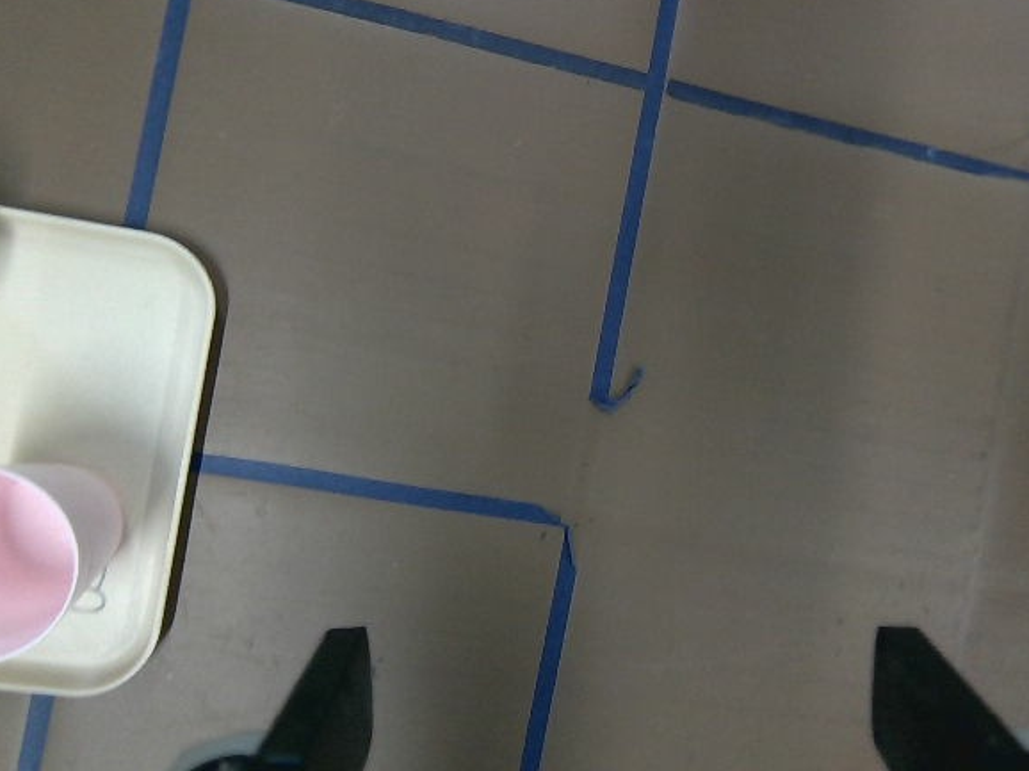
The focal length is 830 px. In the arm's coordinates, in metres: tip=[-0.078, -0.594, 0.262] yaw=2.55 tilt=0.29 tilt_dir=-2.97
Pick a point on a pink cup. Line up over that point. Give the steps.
Pink cup: at (36, 549)
Going straight down, the gripper lands at: (483, 506)
Error right in the image: about -0.211 m
Error up in the image: about -0.013 m
Image right, in the arm's axes = (cos(yaw), sin(yaw)) = (cos(2.55), sin(2.55)) = (-0.830, 0.558)
Image up, in the arm's axes = (-sin(yaw), cos(yaw)) = (-0.558, -0.830)
Move = error right * image right + error up * image up = -0.211 * (-0.830, 0.558) + (-0.013) * (-0.558, -0.830) = (0.182, -0.107) m
Target = tip + move = (-0.078, -0.594) + (0.182, -0.107) = (0.104, -0.701) m
Distance to move = sqrt(0.182^2 + (-0.107)^2) = 0.211 m
Lined up already (within 0.02 m)? 0.211 >= 0.02, so no
